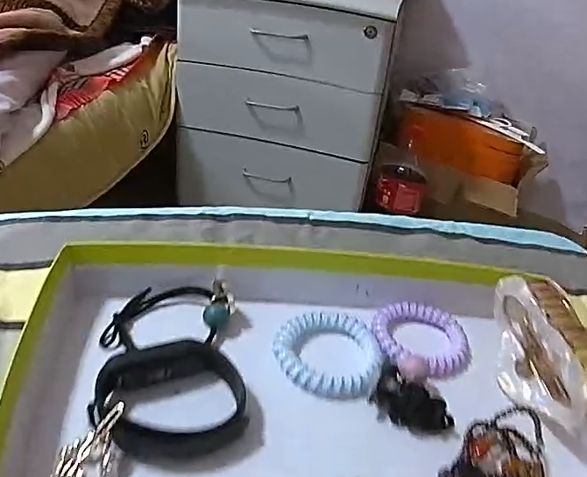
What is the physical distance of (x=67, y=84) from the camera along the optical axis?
2.747 ft

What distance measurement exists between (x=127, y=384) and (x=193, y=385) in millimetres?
30

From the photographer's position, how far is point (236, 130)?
102.9cm

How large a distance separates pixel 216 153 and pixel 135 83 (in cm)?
22.0

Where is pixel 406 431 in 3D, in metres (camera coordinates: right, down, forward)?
(0.053, 0.084, 0.227)

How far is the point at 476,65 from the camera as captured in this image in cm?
127.5

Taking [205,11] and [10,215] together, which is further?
[205,11]

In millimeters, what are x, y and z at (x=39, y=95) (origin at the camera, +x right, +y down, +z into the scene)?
(-392, -248, 782)

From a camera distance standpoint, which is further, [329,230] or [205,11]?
[205,11]

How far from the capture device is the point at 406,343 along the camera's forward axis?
0.276m

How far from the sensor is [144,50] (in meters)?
0.986

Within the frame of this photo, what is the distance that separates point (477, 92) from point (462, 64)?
0.099 m

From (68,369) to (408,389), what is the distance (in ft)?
0.507

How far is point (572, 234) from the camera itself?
1.398 m

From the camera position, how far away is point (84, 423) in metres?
0.205

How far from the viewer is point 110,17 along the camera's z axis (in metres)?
0.968

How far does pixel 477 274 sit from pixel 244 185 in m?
0.831

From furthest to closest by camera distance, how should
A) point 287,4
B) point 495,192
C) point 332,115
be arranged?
1. point 495,192
2. point 332,115
3. point 287,4

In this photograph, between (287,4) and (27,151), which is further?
(287,4)

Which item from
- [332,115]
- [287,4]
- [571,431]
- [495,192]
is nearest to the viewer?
[571,431]

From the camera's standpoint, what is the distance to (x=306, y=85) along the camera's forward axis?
0.953 metres

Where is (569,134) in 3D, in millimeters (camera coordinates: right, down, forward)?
(726, -309, 1284)

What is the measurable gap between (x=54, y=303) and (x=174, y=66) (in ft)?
2.745
